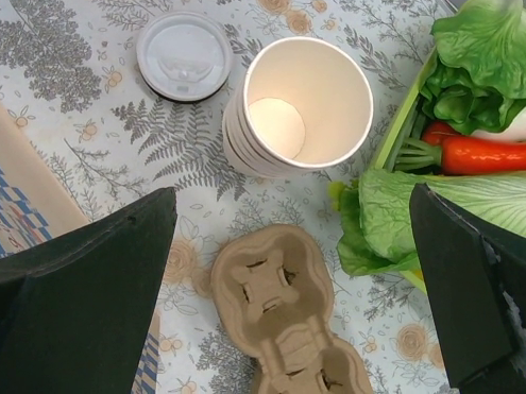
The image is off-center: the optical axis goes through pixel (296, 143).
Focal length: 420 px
Prompt: With x right, y up, z backward as the camera axes, give the position of the white lid relative to the gripper's fingertips in centimetres.
Response: (-11.2, 11.0, -27.1)

Prompt: Work out the vector from the gripper's fingertips to the brown moulded-pulp cup carrier, giving x, y, z in centimetres along the camera axes x right, y up, z backward.
Response: (-2.4, -11.9, -26.4)

